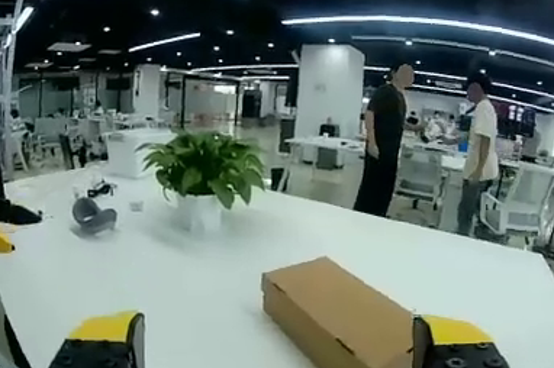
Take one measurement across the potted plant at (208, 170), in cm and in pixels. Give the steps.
Actual span ≈ 26.0 cm
Opposite edges: (185, 132), (232, 207)
Span in pixels = √((232 - 185)² + (207 - 132)²) = 89 px
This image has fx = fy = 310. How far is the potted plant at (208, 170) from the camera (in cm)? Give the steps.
Distance = focal length · actual span / span in pixels = 310 · 26.0 / 89 = 90.6 cm
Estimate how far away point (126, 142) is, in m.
1.431
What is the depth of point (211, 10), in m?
3.910
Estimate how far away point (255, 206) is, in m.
1.207
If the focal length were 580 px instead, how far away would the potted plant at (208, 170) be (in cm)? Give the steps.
Distance = focal length · actual span / span in pixels = 580 · 26.0 / 89 = 169.4 cm
